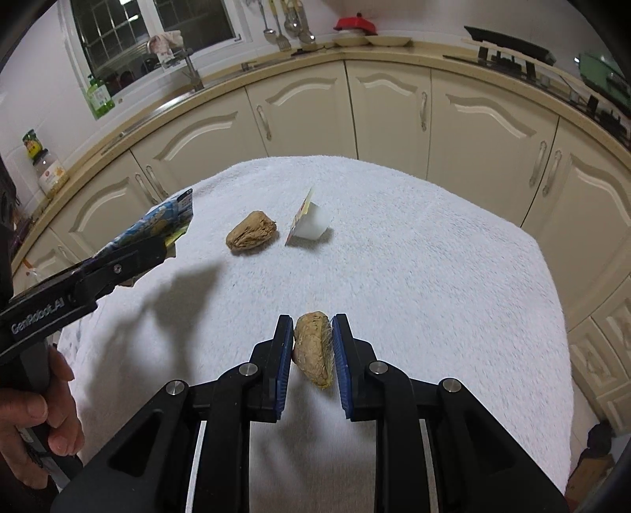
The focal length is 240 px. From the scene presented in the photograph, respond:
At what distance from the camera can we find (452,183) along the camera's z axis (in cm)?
70.4

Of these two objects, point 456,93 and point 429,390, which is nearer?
point 429,390

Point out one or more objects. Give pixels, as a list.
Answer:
- jar [49,173]

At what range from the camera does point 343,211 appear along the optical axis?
214mm

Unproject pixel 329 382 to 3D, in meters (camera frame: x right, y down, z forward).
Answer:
(0.009, 0.054, 0.098)

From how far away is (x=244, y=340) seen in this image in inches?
6.12

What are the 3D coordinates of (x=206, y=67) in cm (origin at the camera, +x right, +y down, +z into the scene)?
(-53.4, -98.5, 87.7)

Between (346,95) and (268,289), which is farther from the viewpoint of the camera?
(346,95)

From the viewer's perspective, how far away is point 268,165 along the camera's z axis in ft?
0.952

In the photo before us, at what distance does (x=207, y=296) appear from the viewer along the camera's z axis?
18.6 centimetres

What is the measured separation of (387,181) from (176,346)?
0.801 ft

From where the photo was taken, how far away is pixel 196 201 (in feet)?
0.905

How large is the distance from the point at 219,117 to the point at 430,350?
2.712 feet

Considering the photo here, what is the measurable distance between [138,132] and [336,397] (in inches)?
32.37

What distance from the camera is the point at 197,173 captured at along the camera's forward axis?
0.740 m

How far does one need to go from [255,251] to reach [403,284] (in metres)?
0.122

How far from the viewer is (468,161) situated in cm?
59.1

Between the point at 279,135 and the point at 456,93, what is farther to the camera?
the point at 279,135
